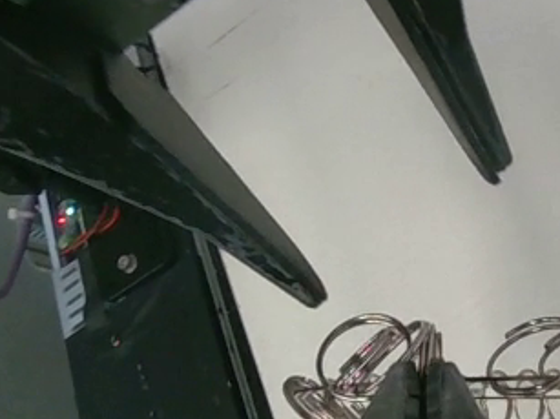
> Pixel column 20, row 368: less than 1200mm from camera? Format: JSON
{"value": true}
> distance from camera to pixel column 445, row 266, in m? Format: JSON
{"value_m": 0.448}
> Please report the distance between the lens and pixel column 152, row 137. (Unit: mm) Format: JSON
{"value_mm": 166}
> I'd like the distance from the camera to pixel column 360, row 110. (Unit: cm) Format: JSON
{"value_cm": 52.0}
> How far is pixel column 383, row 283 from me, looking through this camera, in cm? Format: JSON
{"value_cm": 47.0}
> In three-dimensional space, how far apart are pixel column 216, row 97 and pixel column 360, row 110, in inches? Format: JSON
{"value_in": 5.0}
